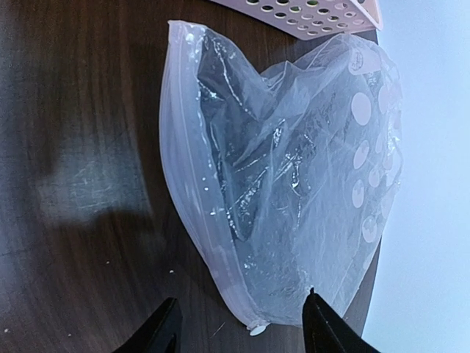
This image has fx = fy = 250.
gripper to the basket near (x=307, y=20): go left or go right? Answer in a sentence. With the gripper as reference, the basket sits to the right.
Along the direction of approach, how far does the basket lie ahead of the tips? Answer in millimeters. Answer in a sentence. The forward distance from the fingertips along the approach axis to the basket is 143 mm.
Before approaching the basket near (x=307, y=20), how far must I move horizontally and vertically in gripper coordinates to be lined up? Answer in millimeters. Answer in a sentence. Aligning the claw with the basket near (x=307, y=20) in the gripper frame takes 53 mm right and 133 mm up.
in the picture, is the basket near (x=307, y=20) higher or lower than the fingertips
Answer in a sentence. In the picture, the basket near (x=307, y=20) appears higher than the fingertips.
